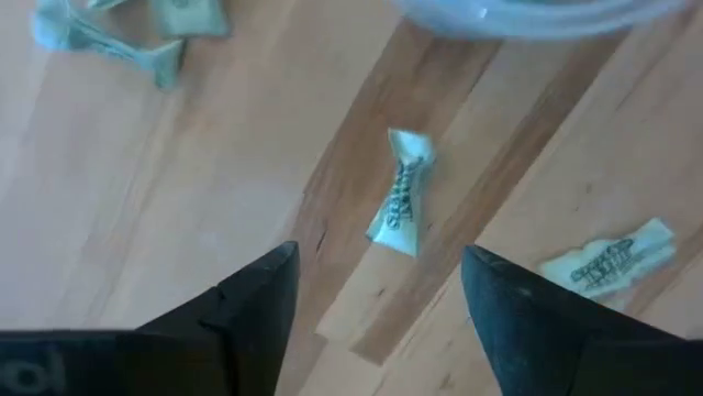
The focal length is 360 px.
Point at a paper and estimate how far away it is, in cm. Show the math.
Position in the image: (393, 229)
Opposite edges: (391, 247), (416, 134)
Span in the image = sqrt((416 - 391)^2 + (247 - 134)^2) = 116 px
True span: about 5.7 cm
Depth = focal length * true span / span in the image = 360 * 5.7 / 116 = 17.7 cm
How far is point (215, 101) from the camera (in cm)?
16.8
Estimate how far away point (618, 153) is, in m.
0.166
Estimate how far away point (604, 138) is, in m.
0.164
